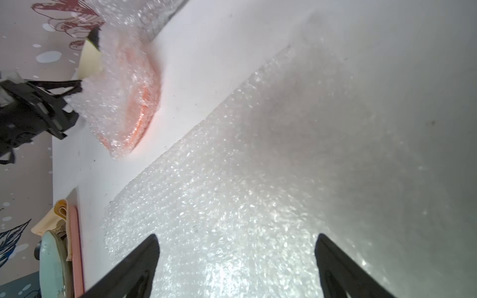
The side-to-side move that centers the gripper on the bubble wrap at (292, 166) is 4 cm to the right.
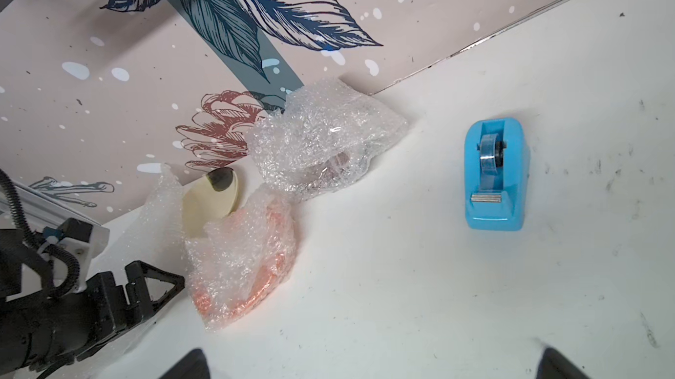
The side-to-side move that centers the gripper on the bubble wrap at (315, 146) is 7 cm to the left.
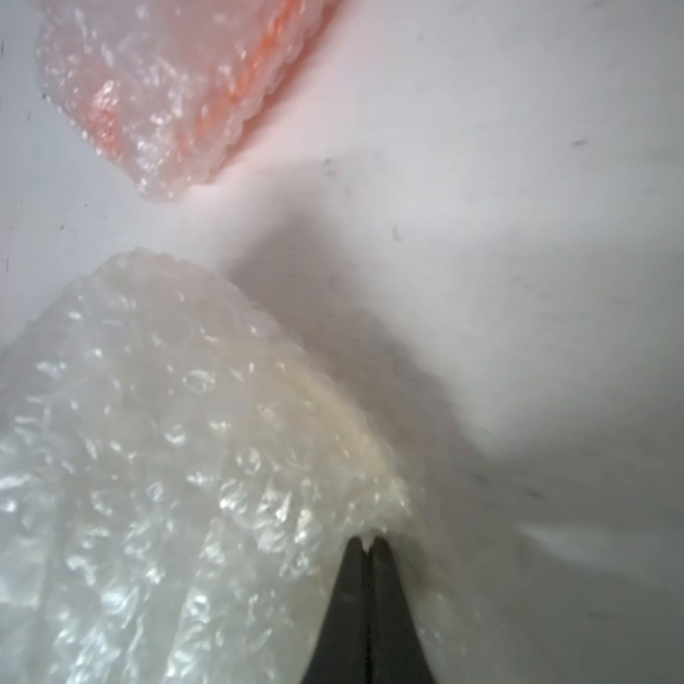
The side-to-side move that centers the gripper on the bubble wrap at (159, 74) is 6 cm to the left.
